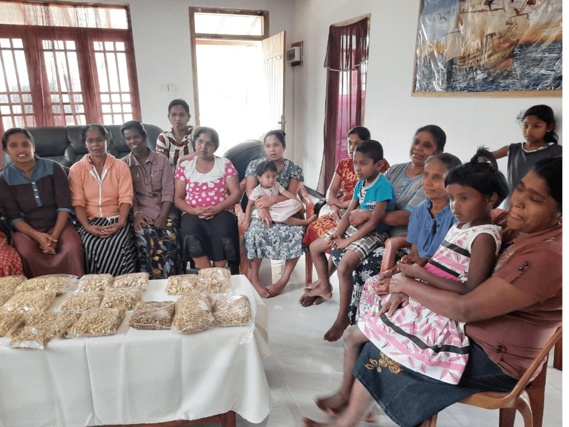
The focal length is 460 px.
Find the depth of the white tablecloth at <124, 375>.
It's roughly 1.70 m from the lens.
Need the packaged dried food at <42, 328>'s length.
close to 0.27 m
